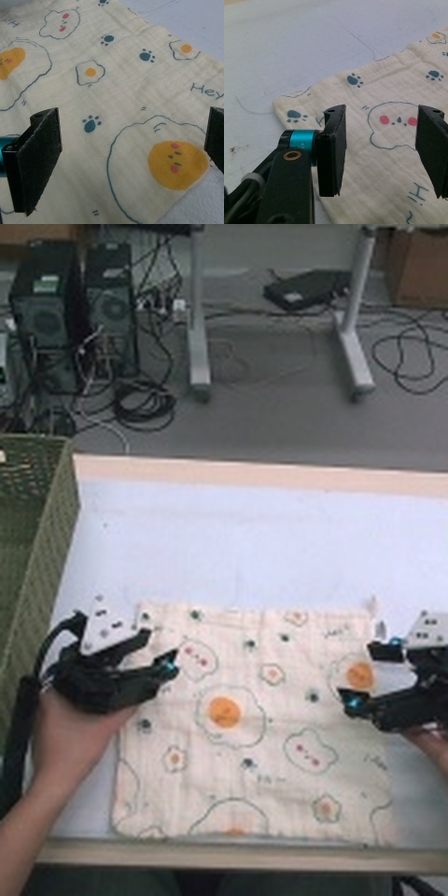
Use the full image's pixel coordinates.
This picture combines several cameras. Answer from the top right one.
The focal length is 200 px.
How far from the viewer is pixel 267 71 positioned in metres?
0.210

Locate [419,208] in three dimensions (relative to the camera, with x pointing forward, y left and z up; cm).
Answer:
(11.8, -5.1, -5.9)

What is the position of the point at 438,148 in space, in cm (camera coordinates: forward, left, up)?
(7.4, -4.0, -1.4)

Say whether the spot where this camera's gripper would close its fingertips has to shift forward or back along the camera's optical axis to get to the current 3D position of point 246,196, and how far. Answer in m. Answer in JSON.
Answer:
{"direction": "back", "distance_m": 0.050}

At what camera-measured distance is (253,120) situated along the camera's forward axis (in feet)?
0.562

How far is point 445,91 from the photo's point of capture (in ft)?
0.590

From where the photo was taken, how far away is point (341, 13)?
284 millimetres

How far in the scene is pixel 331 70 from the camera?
0.676ft

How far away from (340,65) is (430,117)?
0.141m

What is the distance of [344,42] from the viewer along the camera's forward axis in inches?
9.33

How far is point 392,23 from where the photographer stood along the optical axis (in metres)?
0.262

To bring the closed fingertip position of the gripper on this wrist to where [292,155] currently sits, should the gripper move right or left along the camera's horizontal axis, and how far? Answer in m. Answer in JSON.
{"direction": "left", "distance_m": 0.039}

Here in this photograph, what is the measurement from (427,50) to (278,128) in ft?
0.597

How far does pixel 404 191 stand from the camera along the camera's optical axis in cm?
12.5

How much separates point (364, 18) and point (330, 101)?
15.9cm

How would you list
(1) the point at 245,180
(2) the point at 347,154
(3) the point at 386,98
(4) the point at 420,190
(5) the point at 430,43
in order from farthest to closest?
(5) the point at 430,43 → (3) the point at 386,98 → (2) the point at 347,154 → (4) the point at 420,190 → (1) the point at 245,180

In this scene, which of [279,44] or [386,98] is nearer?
[386,98]

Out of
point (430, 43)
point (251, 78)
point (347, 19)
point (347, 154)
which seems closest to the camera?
point (347, 154)

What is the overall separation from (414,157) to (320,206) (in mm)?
72

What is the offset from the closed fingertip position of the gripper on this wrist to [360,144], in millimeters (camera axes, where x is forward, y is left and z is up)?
(39, 6, -18)

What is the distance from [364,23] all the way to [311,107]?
0.155 m

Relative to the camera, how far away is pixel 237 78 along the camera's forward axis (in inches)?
8.10

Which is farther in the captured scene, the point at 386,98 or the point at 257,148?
the point at 386,98

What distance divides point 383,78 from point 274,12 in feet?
0.643

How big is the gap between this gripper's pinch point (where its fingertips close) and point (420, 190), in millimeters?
55

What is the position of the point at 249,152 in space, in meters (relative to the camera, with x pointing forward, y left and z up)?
(0.153, 0.061, -0.029)

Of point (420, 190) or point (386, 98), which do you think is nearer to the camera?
point (420, 190)
